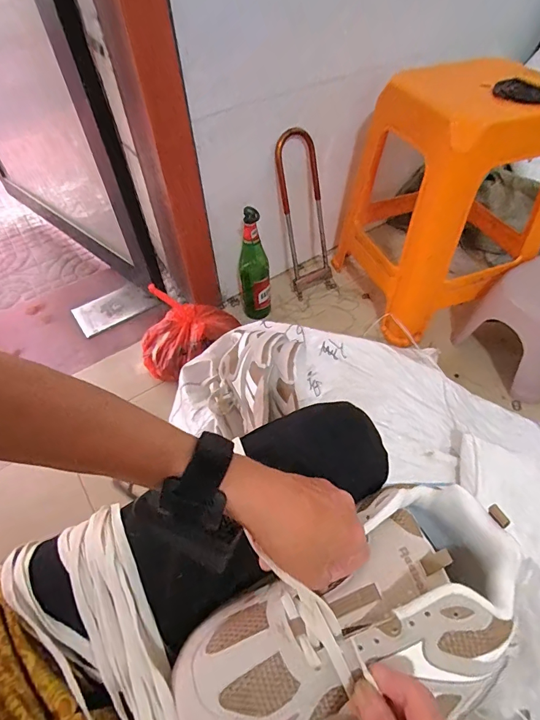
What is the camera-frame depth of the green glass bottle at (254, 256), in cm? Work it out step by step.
Edge pixels: (249, 206), (257, 320)
Physical span across the line of sight ~ 26.9 cm
Span in the image = sqrt((257 - 249)**2 + (320 - 206)**2) = 114 px
Focal length ~ 400 px
Depth = focal length * physical span / span in the image = 400 * 26.9 / 114 = 94.4 cm
